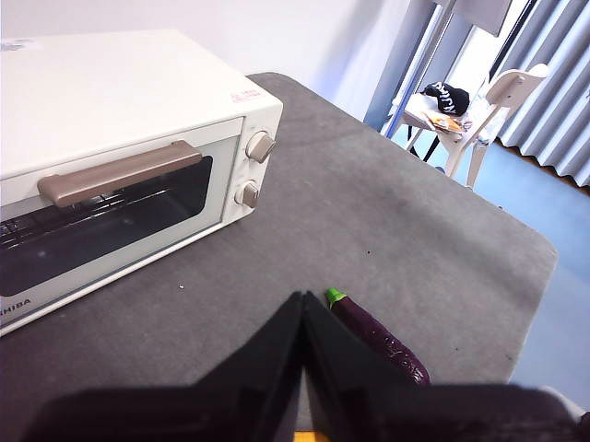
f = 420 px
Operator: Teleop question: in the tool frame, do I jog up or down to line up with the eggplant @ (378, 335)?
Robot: down
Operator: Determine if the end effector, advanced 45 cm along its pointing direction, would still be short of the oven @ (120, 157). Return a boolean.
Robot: False
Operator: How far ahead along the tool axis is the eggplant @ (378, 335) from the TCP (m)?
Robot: 0.310
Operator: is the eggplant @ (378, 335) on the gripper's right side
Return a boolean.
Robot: True
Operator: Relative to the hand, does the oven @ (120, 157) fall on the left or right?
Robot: left
